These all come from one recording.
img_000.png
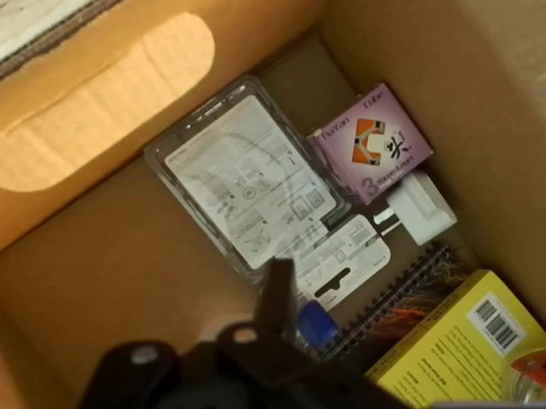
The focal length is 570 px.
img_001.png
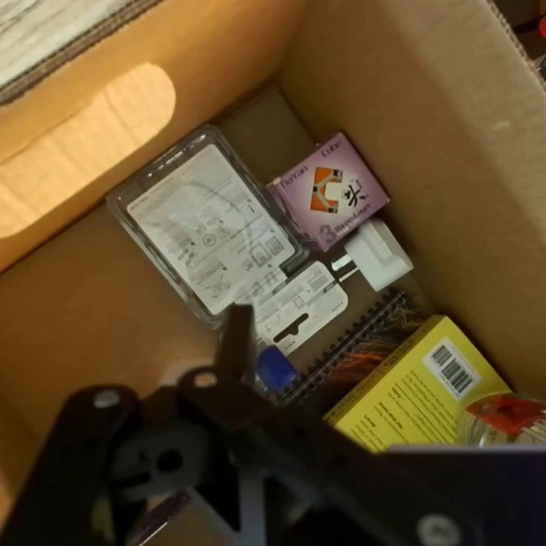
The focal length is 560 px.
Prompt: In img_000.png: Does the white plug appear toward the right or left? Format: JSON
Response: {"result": "right"}

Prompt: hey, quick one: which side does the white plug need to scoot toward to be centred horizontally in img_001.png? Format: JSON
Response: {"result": "left"}

